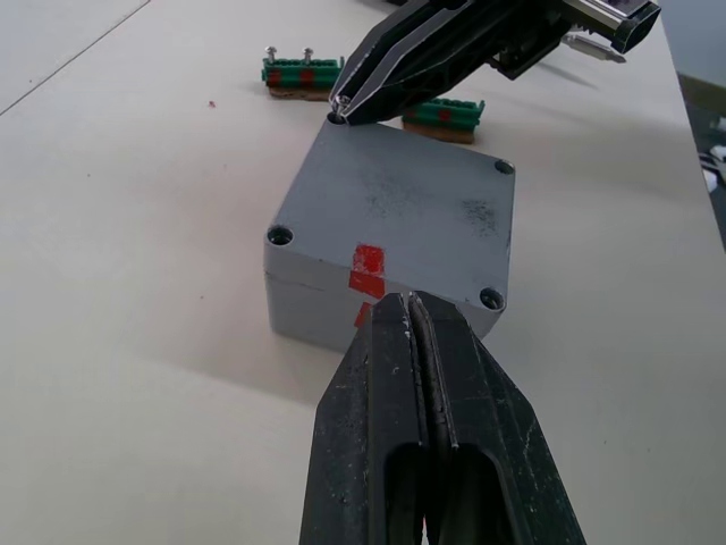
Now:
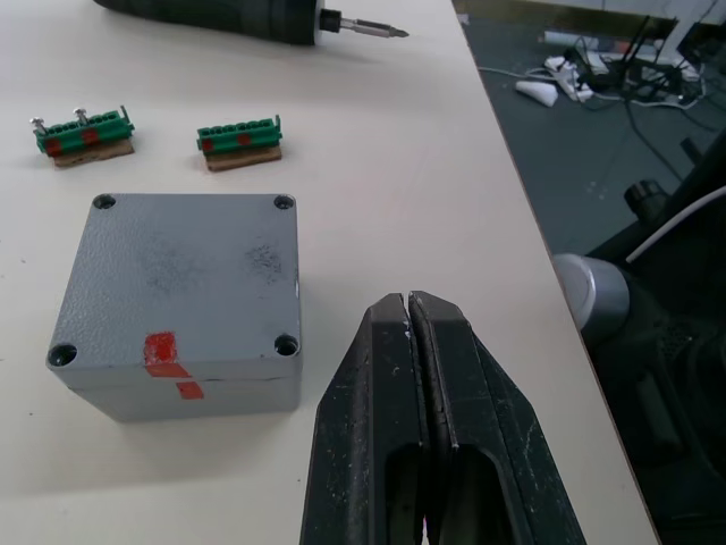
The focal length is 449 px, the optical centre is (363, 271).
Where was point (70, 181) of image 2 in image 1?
[278, 111]
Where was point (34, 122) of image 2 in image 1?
[268, 49]
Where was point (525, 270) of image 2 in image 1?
[714, 330]
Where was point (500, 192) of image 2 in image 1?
[697, 242]
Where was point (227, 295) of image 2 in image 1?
[439, 234]
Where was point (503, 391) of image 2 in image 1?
on the gripper
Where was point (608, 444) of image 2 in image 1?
out of view
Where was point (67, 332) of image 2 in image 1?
[286, 218]
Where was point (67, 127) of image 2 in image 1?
[291, 63]
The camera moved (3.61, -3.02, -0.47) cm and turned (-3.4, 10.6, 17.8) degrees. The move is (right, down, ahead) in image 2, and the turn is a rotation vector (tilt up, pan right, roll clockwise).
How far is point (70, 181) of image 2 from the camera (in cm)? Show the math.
Match in image 1: (278, 111)
Lens distortion: small
With the camera's turn undone = (278, 111) rotated by (3.4, -10.6, -17.8) degrees = (131, 119)
Parallax in y = 119 − 181 = -62 px
Pixels from centre = 119 − 271 = -152 px
Depth = (focal length × move down − pixels from centre × move ahead) ÷ parallax = (449 × (-3.02) − (-152) × (-0.47)) ÷ (-62) = (-1355.98 − 71.44) ÷ (-62) = -1427.42 ÷ (-62) = 23.0 cm
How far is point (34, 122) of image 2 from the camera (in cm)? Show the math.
Match in image 1: (268, 49)
Lens distortion: small
With the camera's turn undone = (268, 49) rotated by (3.4, -10.6, -17.8) degrees = (97, 55)
Parallax in y = 55 − 122 = -67 px
Pixels from centre = 55 − 271 = -216 px
Depth = (focal length × move down − pixels from centre × move ahead) ÷ parallax = (449 × (-3.02) − (-216) × (-0.47)) ÷ (-67) = (-1355.98 − 101.52) ÷ (-67) = -1457.5 ÷ (-67) = 21.8 cm
